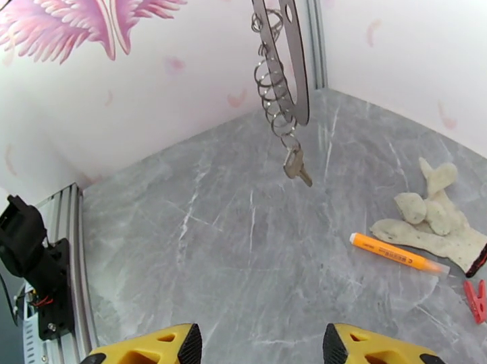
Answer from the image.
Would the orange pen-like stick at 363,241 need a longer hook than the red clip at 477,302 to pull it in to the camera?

Yes.

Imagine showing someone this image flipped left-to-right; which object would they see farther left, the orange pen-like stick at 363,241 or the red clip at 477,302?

The red clip.

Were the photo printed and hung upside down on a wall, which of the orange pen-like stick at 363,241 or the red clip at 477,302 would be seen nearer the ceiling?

The red clip.

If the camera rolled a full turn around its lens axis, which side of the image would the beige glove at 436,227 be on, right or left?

Right.

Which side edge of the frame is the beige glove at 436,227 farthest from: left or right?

Left.

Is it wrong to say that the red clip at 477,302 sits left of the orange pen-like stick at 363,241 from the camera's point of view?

Yes.

